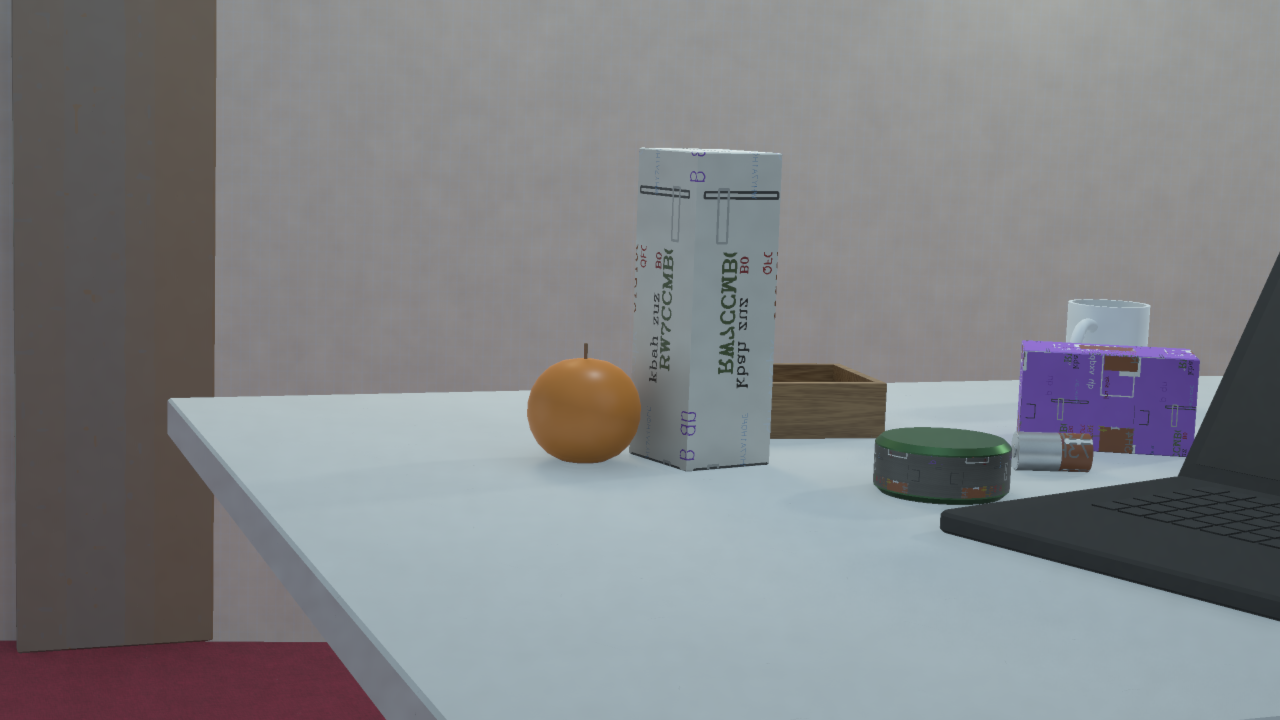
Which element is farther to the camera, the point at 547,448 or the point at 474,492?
the point at 547,448

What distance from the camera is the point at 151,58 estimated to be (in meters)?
3.638

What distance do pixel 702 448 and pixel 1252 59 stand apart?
115.04 inches

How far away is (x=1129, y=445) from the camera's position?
1.400 metres

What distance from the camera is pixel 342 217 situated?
3743mm

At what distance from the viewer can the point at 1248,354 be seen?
4.163 feet

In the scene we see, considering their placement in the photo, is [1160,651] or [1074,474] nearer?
[1160,651]

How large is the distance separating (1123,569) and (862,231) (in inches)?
112.54

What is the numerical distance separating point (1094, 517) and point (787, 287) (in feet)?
8.989

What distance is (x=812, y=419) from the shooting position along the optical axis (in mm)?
1417

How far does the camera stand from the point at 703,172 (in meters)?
1.253

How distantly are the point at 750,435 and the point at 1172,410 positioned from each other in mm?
318

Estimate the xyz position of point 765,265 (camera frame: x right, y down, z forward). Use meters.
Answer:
(0.082, -0.062, 1.288)

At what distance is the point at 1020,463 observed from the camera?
131.1 cm

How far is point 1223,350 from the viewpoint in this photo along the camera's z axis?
395.4cm

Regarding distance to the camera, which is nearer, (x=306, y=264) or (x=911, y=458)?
(x=911, y=458)

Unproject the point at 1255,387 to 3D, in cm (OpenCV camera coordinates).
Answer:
(39.1, 1.7, 125.2)
